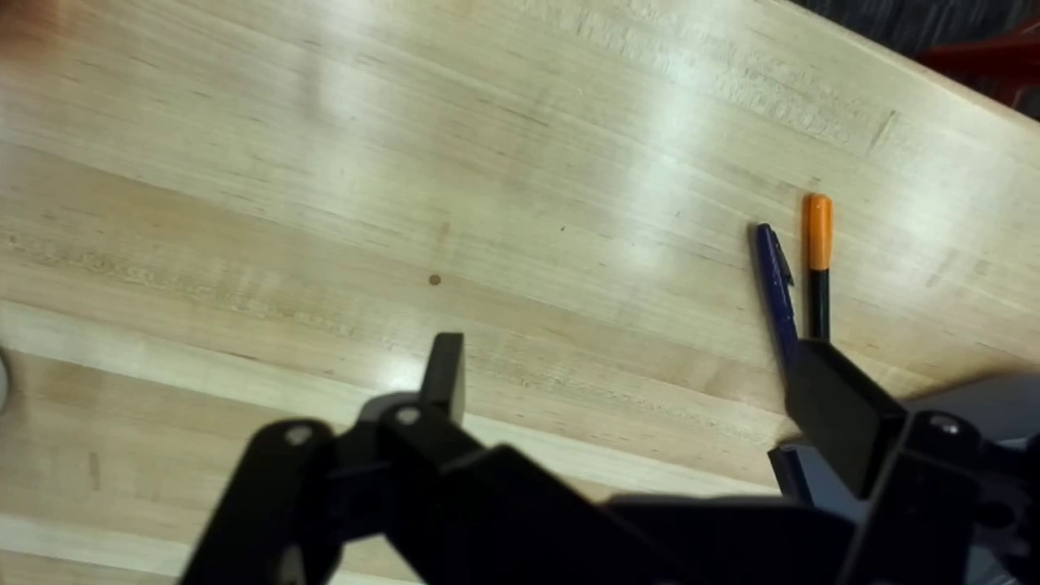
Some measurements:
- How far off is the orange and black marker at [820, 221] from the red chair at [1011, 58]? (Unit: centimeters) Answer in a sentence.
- The red chair at [1011, 58] and the orange and black marker at [820, 221] are 123.6 cm apart.
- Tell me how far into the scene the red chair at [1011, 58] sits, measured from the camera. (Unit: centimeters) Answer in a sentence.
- Looking through the camera, the red chair at [1011, 58] is about 116.6 cm away.
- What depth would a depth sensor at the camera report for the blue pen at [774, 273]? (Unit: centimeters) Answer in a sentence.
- The estimated depth of the blue pen at [774, 273] from the camera is 32.7 cm.
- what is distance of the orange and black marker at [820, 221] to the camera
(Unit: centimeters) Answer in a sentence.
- The estimated depth of the orange and black marker at [820, 221] from the camera is 32.1 cm.
